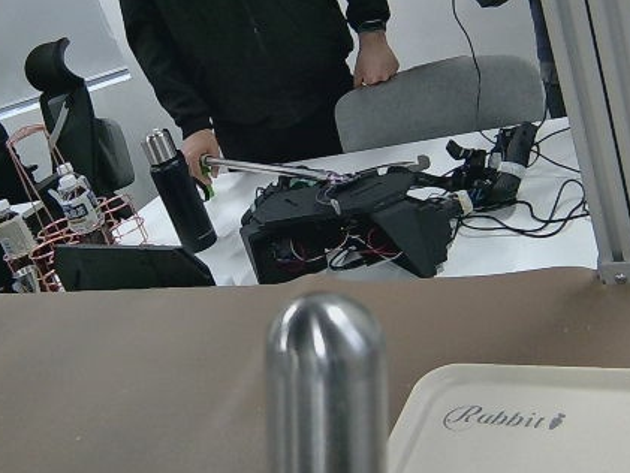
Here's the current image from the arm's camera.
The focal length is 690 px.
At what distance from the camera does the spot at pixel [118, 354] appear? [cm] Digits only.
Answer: 83.0
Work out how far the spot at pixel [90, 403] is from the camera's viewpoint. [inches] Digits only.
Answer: 29.5
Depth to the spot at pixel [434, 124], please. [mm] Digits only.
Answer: 1402
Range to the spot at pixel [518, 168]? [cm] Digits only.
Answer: 101.2
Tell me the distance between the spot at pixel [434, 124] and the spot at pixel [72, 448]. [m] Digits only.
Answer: 0.965
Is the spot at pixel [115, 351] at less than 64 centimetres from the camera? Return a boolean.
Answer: false
